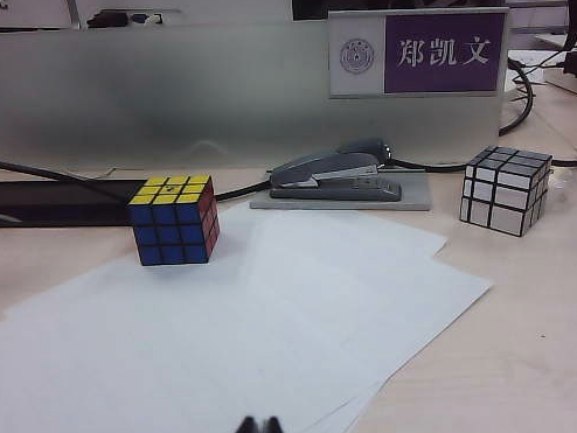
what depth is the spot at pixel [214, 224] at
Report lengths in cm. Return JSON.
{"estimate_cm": 47.8}

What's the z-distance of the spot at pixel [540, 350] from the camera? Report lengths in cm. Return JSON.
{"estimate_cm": 33.2}

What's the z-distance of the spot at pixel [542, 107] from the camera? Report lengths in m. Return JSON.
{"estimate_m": 0.780}

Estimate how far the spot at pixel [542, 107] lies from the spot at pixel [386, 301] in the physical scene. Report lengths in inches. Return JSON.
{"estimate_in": 21.5}

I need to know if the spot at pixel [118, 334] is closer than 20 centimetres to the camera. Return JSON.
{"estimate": false}

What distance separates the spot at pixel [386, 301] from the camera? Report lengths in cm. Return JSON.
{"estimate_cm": 38.7}

